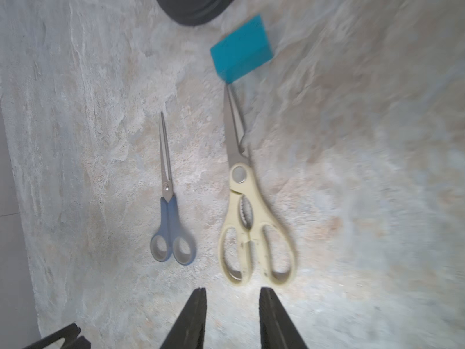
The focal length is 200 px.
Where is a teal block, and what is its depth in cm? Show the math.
Position in the image: (241, 52)
Edge pixels: (215, 67), (266, 35)
Span in pixels = √((266 − 215)² + (67 − 35)²) = 60 px
Real span ≈ 5.0 cm
Depth = focal length × real span / span in pixels = 200 × 5.0 / 60 = 16.7 cm
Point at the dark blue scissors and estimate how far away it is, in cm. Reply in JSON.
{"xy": [172, 231], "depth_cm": 25.5}
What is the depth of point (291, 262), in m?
0.201
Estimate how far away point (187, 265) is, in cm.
25.4
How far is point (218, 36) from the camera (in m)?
0.205
